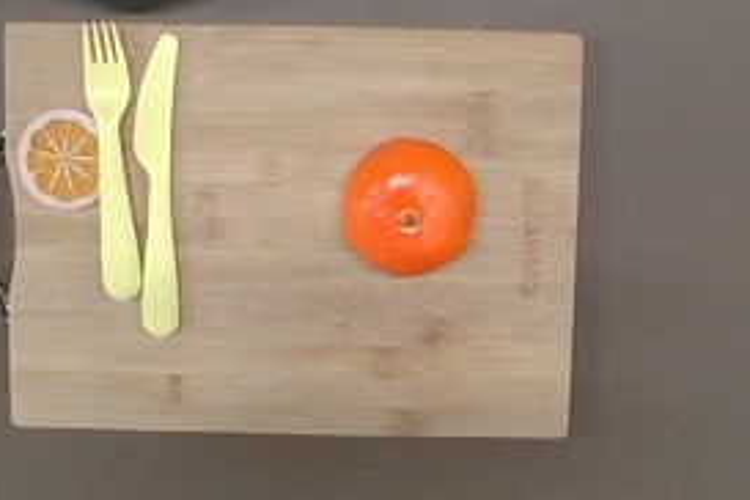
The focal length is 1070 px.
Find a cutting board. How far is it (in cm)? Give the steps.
Pixel: (292, 234)
Opposite edges: (13, 224), (576, 237)
Span in the image = √((576 − 13)² + (237 − 224)²) = 563 px
Actual span ≈ 32.3 cm
Depth = focal length × actual span ÷ span in the image = 1070 × 32.3 ÷ 563 = 61.4 cm
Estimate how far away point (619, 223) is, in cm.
62.6
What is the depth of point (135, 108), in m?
0.601
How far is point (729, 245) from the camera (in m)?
0.628
